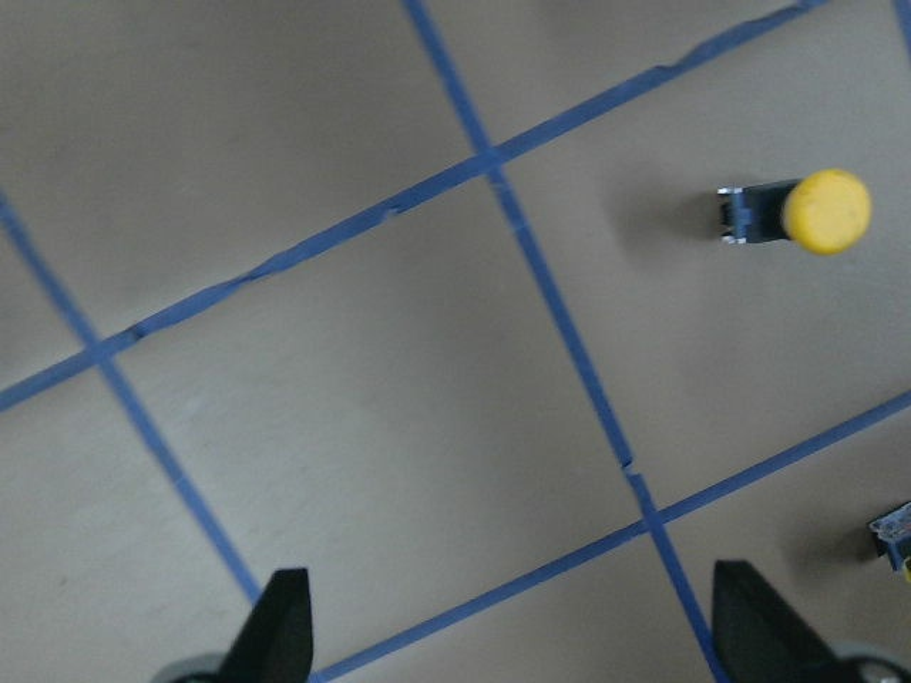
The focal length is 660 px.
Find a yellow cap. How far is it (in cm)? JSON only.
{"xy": [827, 212], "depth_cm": 33.5}
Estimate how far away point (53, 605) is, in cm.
40.4
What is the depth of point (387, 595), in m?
0.420
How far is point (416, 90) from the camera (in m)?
0.352
